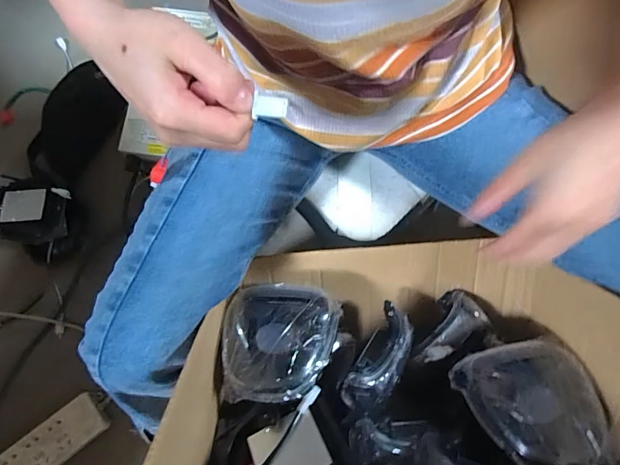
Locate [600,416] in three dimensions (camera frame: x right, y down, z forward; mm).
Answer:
(283, 180, 398)

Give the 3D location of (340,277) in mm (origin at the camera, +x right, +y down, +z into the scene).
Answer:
(40, 59, 529)

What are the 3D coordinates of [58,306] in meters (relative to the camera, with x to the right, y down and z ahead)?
(-0.480, 0.141, 0.775)

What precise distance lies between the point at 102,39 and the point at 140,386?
0.962 ft

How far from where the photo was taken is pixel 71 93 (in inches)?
31.05

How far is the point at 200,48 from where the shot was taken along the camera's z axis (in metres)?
0.21

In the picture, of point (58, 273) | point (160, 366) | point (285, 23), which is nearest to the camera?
point (285, 23)

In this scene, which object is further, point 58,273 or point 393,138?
point 58,273

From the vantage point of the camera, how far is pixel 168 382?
39.0cm

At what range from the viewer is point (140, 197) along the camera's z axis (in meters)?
0.75

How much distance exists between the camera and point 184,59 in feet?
0.70

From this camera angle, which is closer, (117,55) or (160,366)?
(117,55)

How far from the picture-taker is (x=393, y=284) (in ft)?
1.76

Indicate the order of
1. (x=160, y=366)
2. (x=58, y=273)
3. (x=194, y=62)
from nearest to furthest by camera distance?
(x=194, y=62) → (x=160, y=366) → (x=58, y=273)

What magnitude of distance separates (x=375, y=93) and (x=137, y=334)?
0.30 meters

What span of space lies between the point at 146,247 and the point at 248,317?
13.7 cm

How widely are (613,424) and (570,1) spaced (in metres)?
0.42

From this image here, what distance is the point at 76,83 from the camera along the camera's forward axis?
790mm

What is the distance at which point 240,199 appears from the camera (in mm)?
415

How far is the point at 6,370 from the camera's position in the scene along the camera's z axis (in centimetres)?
82.5

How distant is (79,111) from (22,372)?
0.50 metres

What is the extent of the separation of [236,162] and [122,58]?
0.663 ft

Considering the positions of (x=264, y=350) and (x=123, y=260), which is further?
(x=264, y=350)
